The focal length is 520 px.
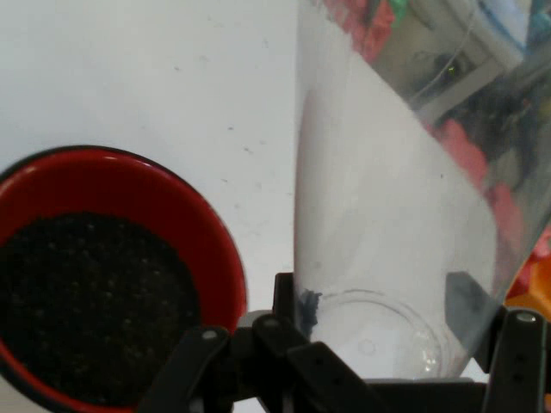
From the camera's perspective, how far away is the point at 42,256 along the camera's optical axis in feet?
0.946

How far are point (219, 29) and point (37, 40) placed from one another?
0.639 ft

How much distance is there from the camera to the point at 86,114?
38.7cm

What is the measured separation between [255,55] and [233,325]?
335 mm

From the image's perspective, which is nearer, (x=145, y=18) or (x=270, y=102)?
(x=145, y=18)

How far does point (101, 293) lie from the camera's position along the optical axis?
28.3 centimetres

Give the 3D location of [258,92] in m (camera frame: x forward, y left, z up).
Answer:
(0.525, 0.016, 0.116)

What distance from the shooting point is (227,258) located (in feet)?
1.081

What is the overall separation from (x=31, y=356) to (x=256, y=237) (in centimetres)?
21.0

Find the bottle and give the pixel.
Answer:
(387, 233)

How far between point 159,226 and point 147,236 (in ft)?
0.035

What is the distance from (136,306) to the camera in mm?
290

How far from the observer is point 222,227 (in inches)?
13.23

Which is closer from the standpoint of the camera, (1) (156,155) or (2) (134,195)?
(2) (134,195)

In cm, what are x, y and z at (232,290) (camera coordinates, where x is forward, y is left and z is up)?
(32.1, 2.7, -5.1)

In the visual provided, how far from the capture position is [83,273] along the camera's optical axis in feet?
0.947

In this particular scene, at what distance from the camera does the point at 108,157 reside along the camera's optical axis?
1.016 feet

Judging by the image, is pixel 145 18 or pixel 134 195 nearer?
pixel 134 195
